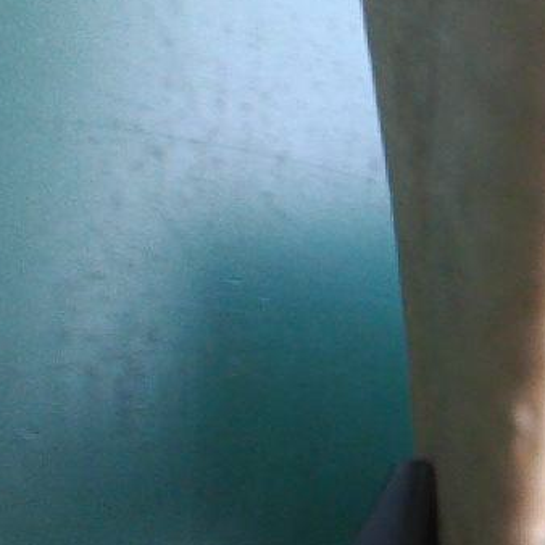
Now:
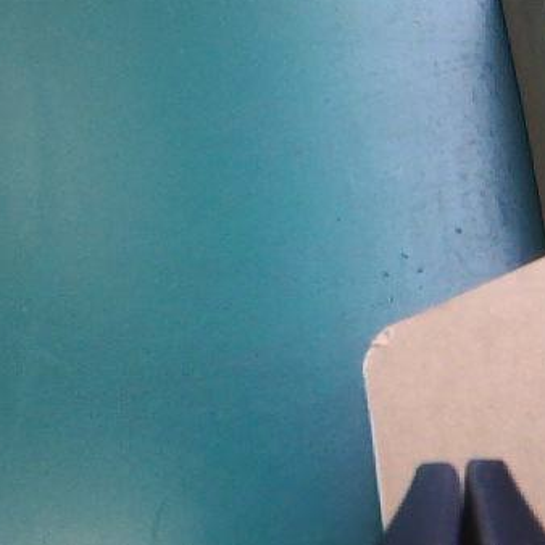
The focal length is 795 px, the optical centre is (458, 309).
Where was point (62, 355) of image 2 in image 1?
out of view
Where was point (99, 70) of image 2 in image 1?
out of view
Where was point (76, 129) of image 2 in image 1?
out of view
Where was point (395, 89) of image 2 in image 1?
out of view
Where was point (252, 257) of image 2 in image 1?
out of view
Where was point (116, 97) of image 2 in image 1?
out of view
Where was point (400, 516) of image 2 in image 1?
on the gripper
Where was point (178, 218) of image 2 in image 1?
out of view
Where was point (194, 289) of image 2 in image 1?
out of view
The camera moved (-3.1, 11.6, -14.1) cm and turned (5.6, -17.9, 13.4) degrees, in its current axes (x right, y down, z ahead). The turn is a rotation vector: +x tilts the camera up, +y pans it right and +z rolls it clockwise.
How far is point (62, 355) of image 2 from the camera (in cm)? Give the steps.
Match in image 1: out of view, so can't triangulate
Estimated depth ≈ 37.5 cm
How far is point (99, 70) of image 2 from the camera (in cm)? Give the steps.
Match in image 1: out of view, so can't triangulate
Estimated depth ≈ 41.2 cm
